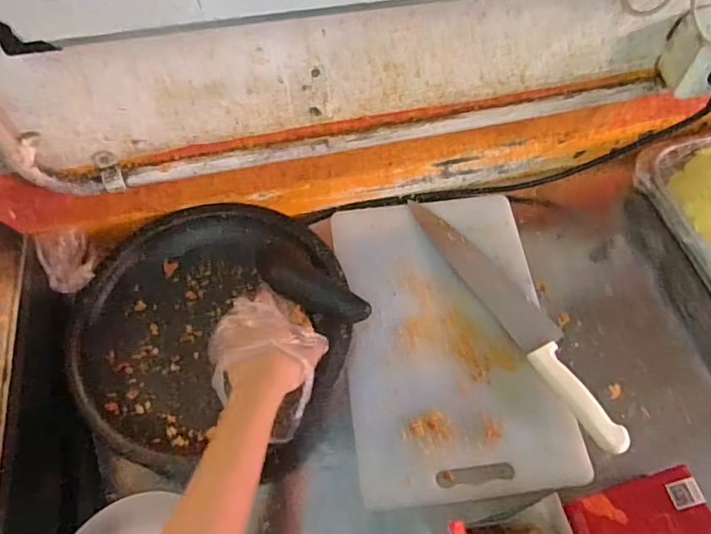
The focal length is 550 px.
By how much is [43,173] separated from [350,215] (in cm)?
35.0

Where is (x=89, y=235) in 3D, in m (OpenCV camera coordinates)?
(-0.314, -0.038, 0.650)

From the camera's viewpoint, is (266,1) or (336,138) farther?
(336,138)

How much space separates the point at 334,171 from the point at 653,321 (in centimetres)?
41.4

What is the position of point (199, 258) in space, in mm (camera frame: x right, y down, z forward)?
(-183, -9, 647)

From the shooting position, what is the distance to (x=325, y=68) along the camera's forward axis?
52.3 cm

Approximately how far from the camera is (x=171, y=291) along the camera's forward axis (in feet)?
2.077

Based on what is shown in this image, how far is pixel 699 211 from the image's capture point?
63.8 centimetres

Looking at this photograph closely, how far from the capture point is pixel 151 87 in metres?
0.502

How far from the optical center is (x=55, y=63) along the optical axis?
0.459 meters

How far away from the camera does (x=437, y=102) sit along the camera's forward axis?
1.935 ft

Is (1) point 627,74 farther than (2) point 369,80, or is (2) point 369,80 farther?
(1) point 627,74

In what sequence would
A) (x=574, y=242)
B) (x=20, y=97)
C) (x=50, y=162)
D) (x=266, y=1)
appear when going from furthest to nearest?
1. (x=574, y=242)
2. (x=50, y=162)
3. (x=20, y=97)
4. (x=266, y=1)

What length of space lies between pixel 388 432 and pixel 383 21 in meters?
0.400

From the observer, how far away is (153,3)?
419 millimetres

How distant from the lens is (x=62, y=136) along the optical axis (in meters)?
0.522

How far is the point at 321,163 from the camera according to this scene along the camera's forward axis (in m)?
0.644

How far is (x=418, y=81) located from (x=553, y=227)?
28.0cm

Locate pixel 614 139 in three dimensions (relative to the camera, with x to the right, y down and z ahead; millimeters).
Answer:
(337, -165, 715)

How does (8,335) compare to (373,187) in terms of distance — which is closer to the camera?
(8,335)

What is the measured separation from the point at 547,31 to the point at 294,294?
1.190 feet

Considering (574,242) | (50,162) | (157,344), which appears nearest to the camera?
(50,162)

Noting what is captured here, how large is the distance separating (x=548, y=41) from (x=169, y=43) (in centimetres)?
36.3
